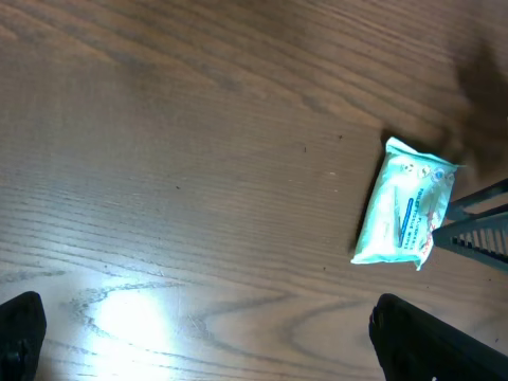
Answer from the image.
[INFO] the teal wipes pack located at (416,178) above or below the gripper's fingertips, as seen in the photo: above
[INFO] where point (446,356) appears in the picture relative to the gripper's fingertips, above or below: below
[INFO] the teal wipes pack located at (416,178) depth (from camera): 341 millimetres
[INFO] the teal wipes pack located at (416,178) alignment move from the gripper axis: 211 millimetres right / 66 millimetres down
